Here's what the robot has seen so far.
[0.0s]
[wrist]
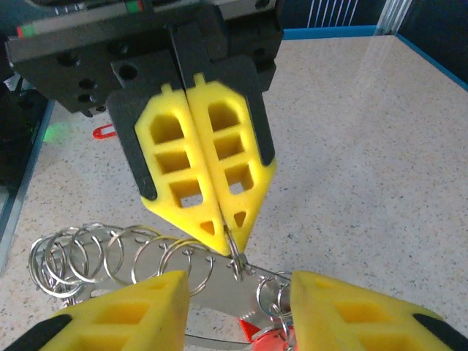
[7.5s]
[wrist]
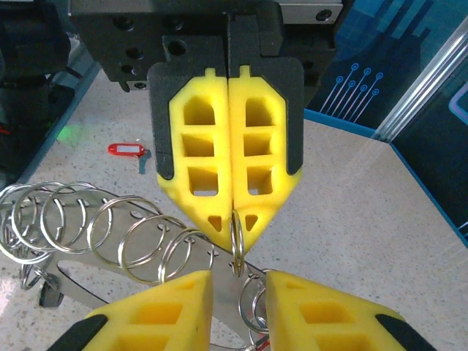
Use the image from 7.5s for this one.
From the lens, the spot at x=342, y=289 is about 35.7 centimeters away.
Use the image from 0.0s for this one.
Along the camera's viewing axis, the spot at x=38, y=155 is 36.4 centimeters out.
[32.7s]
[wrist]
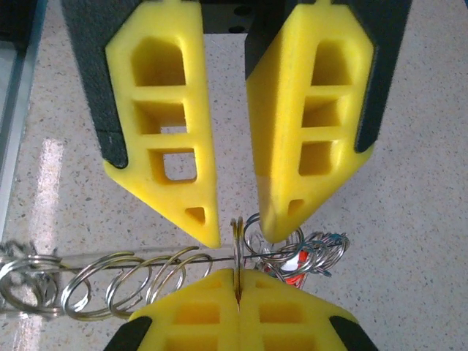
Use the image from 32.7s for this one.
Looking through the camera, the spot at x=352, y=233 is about 33.3 centimeters away.
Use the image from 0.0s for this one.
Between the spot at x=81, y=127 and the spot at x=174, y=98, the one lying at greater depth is the spot at x=81, y=127.
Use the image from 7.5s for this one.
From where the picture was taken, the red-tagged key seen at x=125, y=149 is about 40.0 centimeters away.
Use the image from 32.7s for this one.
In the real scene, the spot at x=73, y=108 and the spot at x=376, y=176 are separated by 36.3 centimeters, point to point.
